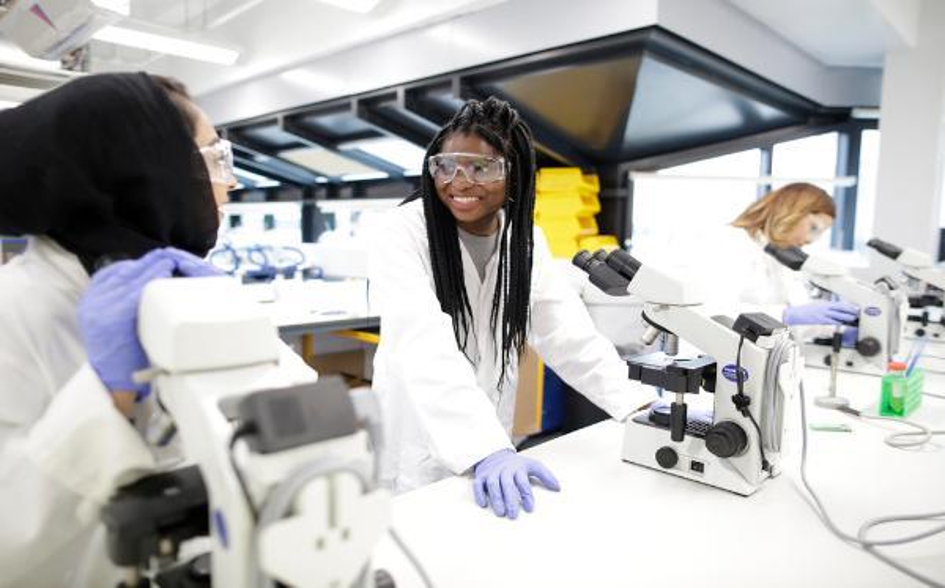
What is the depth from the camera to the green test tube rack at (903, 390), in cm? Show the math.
Edge pixels: (900, 370), (900, 417)
True span parallel to the image plane ≈ 12.4 cm
Apparent span = 417 - 370 = 47 px
Focal length ≈ 600 px
Depth = focal length · true span / apparent span = 600 · 12.4 / 47 = 158.3 cm
